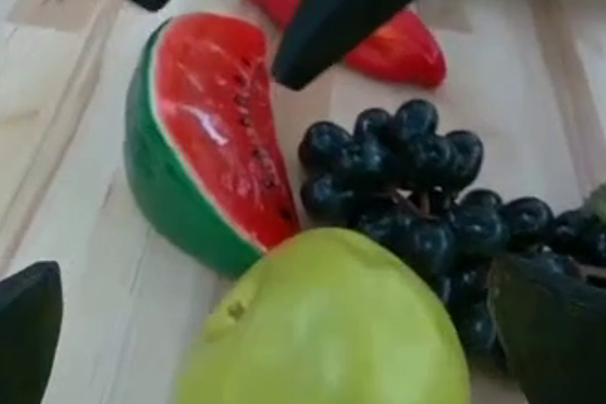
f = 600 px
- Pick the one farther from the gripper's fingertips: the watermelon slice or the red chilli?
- the red chilli
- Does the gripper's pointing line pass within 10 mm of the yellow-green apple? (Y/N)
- N
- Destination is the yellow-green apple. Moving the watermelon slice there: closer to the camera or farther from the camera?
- closer
